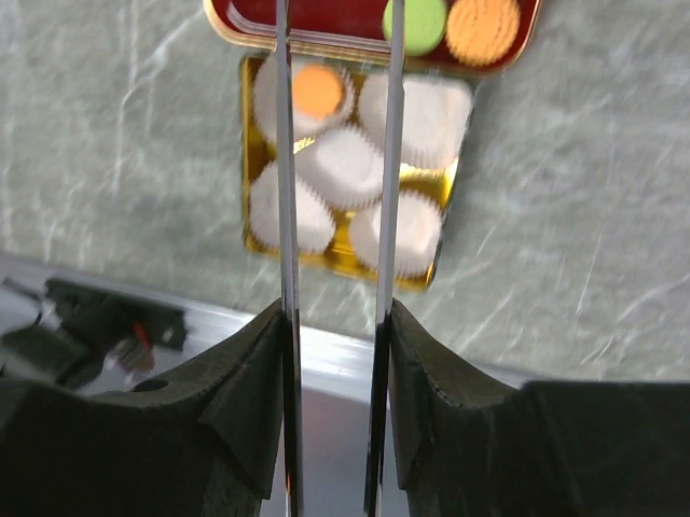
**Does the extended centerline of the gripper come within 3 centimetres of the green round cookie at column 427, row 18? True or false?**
False.

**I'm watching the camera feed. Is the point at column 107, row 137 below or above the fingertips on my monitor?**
Above.

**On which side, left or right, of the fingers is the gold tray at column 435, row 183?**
Right.

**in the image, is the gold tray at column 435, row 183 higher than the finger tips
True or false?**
True.

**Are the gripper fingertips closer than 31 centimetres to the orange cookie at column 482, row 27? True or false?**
True.

